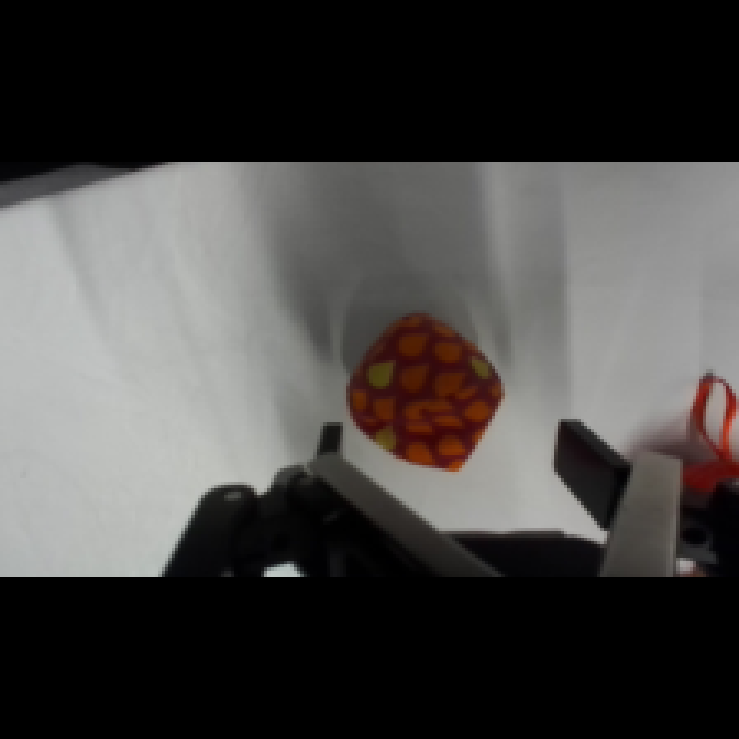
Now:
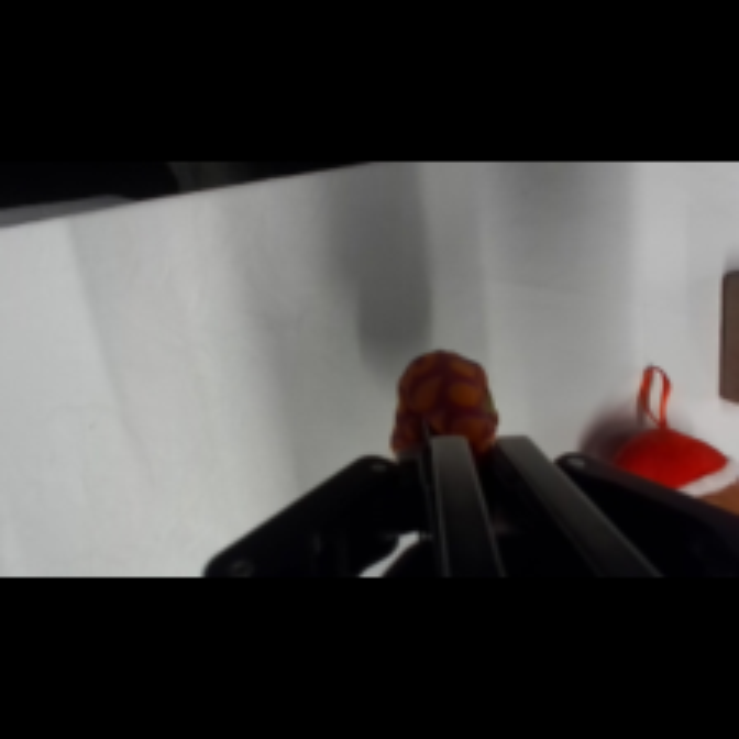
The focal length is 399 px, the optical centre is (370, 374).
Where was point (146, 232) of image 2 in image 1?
[42, 242]
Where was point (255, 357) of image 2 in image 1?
[202, 389]
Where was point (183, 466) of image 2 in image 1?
[137, 513]
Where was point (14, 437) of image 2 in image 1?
out of view
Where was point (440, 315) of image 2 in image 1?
hidden
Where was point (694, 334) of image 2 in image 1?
out of view
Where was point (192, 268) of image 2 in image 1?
[108, 285]
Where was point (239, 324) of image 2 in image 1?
[176, 351]
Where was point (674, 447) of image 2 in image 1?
out of view
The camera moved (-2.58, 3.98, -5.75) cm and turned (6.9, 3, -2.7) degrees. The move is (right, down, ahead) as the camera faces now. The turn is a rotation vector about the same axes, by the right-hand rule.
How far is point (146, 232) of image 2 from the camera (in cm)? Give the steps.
Match in image 1: (42, 242)
Lens distortion: small
Without the rotation = (42, 242) rotated by (-6.9, -3, 2.7) degrees = (24, 273)
Shift in x = 24 − 146 = -122 px
Pixels from centre = 24 − 370 = -346 px
Depth = (focal length × move right − pixels from centre × move ahead) / shift = (399 × (-2.58) − (-346) × (-5.75)) / (-122) = (-1029.42 − 1989.5) / (-122) = -3018.92 / (-122) = 24.7 cm
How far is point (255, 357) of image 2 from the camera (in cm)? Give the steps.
Match in image 1: (202, 389)
Lens distortion: small
Without the rotation = (202, 389) rotated by (-6.9, -3, 2.7) degrees = (173, 430)
Shift in x = 173 − 255 = -82 px
Pixels from centre = 173 − 370 = -197 px
Depth = (focal length × move right − pixels from centre × move ahead) / shift = (399 × (-2.58) − (-197) × (-5.75)) / (-82) = (-1029.42 − 1132.75) / (-82) = -2162.17 / (-82) = 26.4 cm
